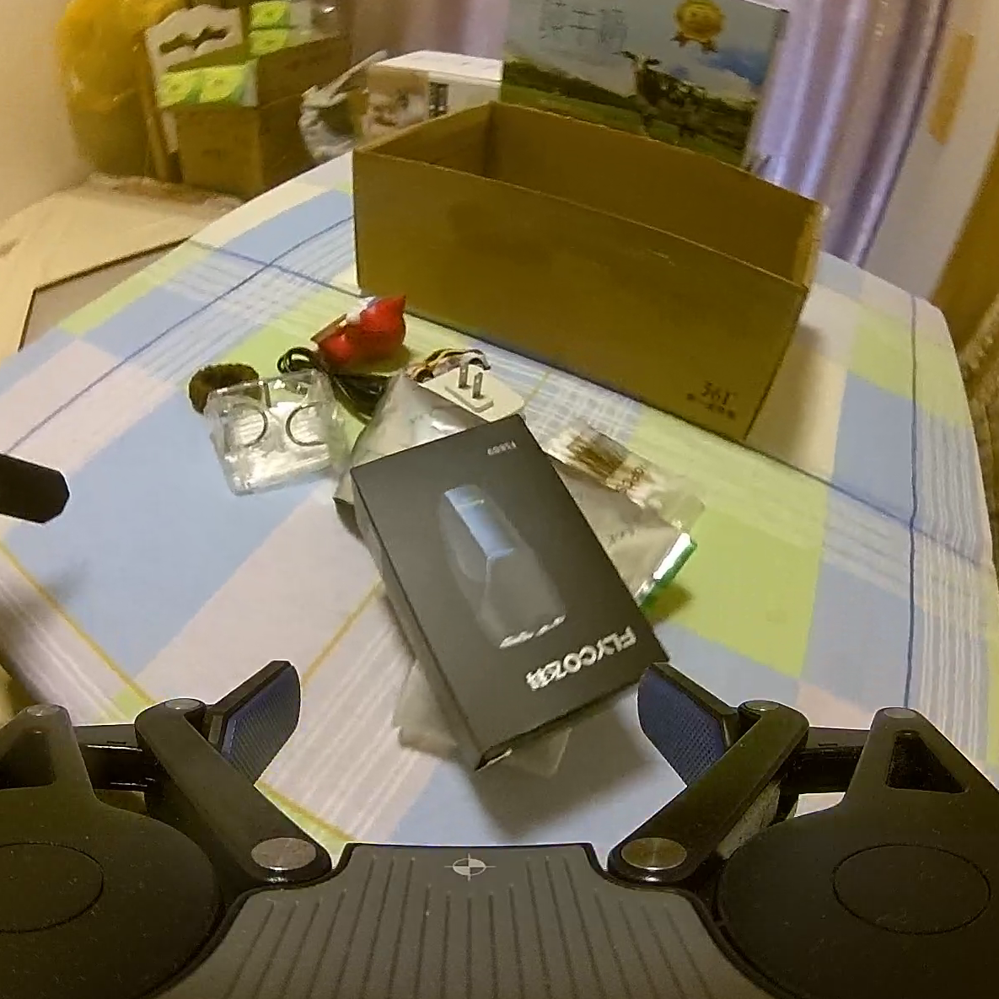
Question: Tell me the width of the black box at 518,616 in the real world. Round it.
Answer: approximately 8 centimeters

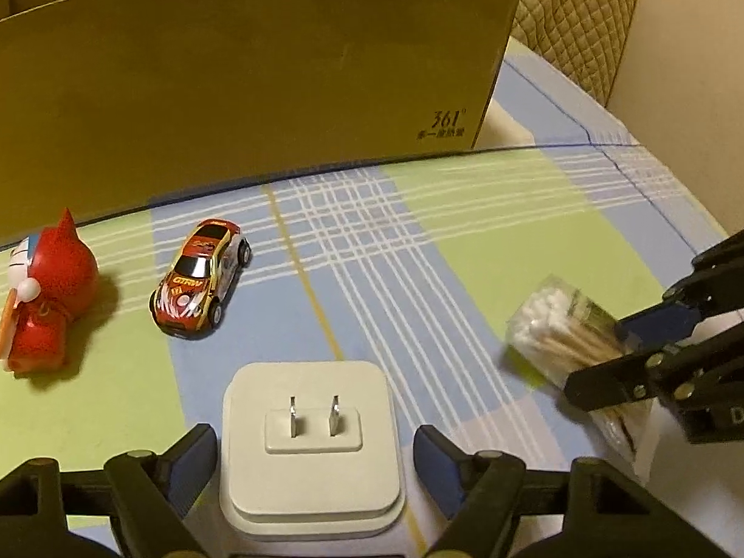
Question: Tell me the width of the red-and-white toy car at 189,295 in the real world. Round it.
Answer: approximately 3 centimeters

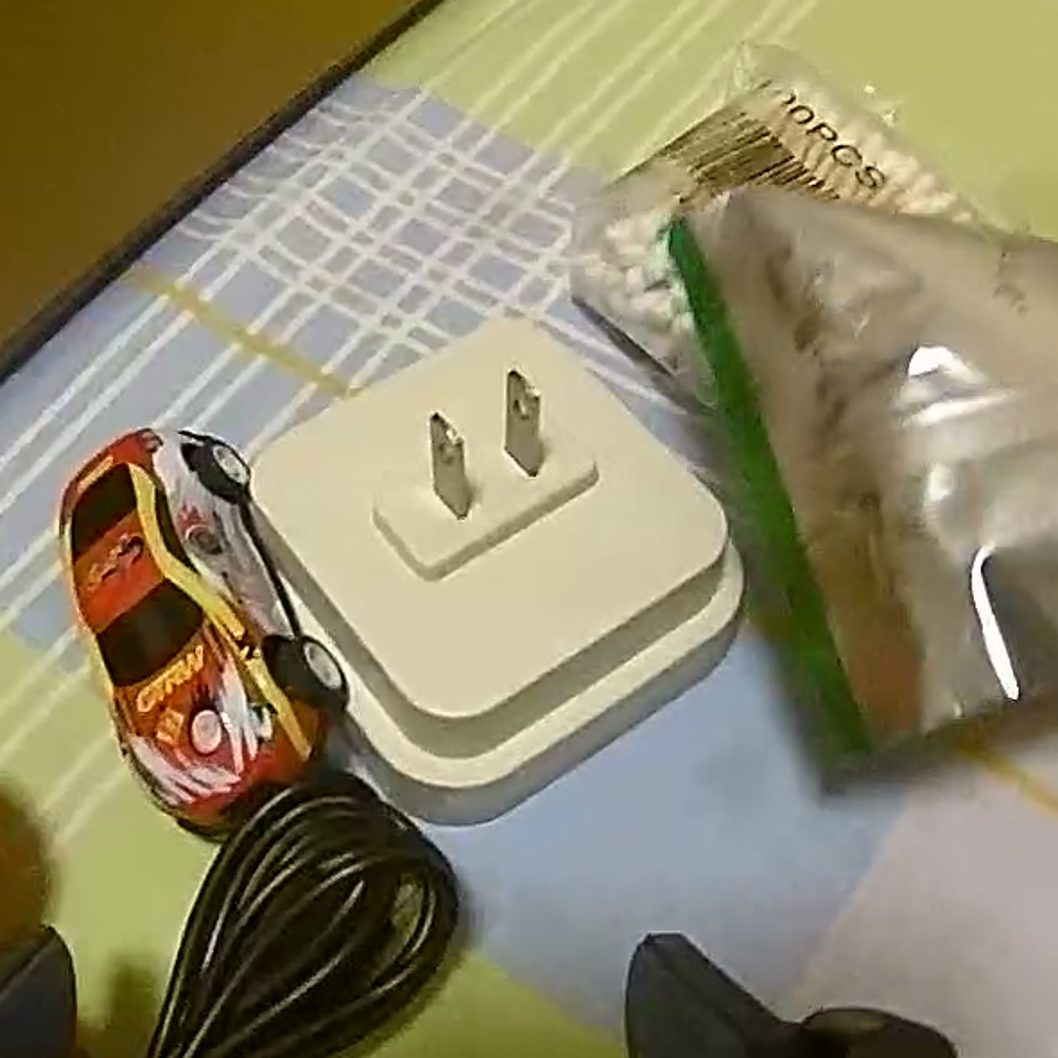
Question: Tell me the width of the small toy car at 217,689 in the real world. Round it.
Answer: approximately 3 centimeters

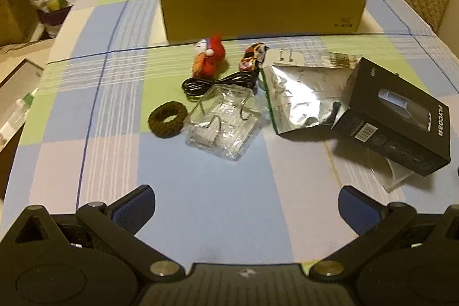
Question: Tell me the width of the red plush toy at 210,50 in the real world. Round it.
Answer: approximately 4 centimeters

